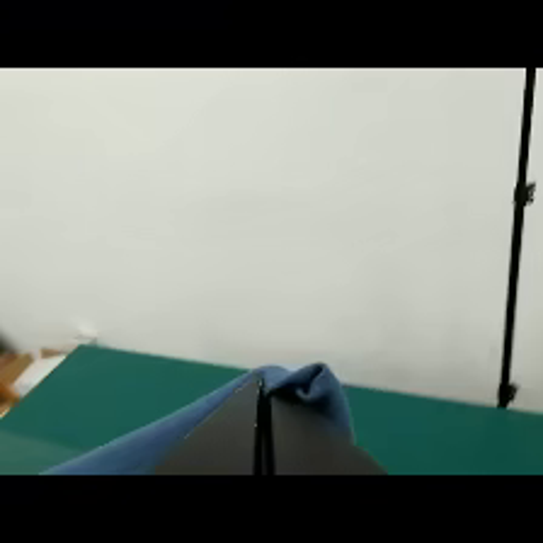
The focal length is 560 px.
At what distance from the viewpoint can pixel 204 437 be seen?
4.86 inches

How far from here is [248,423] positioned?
133mm
